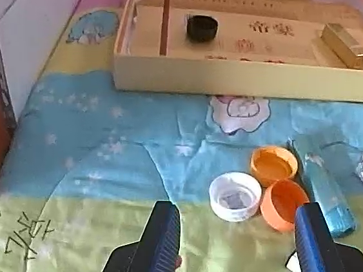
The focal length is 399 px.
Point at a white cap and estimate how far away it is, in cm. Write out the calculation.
Location: (233, 196)
Edge pixels: (209, 197), (260, 197)
Size in pixels = 260 - 209 = 51 px
True size ≈ 3.1 cm
Distance from the camera = focal length * true size / size in pixels = 399 * 3.1 / 51 = 24.3 cm
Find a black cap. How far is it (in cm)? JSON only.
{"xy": [202, 28], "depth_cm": 39.0}
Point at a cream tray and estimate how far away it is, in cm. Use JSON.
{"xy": [273, 88], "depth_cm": 32.5}
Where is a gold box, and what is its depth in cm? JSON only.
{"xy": [345, 45], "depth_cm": 39.0}
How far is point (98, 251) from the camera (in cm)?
19.8
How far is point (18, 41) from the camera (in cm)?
26.1
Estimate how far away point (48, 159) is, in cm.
24.2
